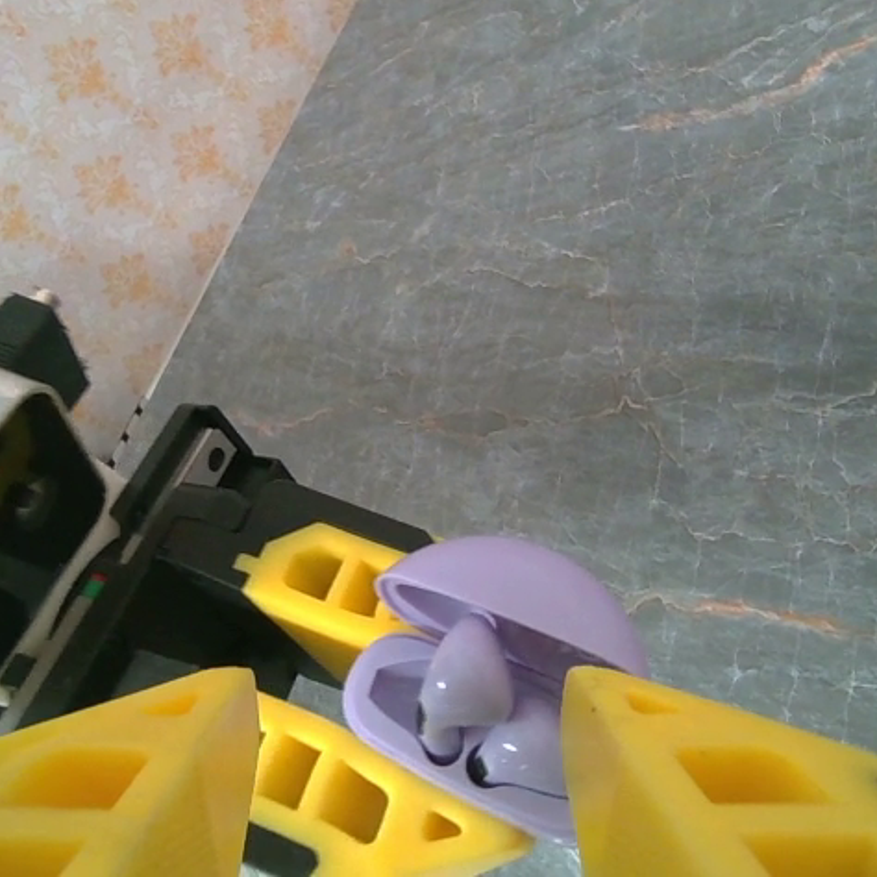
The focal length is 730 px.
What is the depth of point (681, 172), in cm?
37.5
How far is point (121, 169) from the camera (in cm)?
66.8
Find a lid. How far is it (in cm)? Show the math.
Location: (557, 618)
Opposite edges: (402, 560), (643, 648)
Size in the image = √((643 − 402)² + (648 − 560)²) = 257 px
Physical size ≈ 4.0 cm
Depth = focal length × physical size ÷ size in the image = 730 × 4.0 ÷ 257 = 11.4 cm
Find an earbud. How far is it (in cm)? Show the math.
Location: (467, 691)
Opposite edges: (434, 658), (488, 724)
Size in the image = √((488 − 434)² + (724 − 658)²) = 85 px
Physical size ≈ 1.3 cm
Depth = focal length × physical size ÷ size in the image = 730 × 1.3 ÷ 85 = 11.2 cm
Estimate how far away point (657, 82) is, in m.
0.404
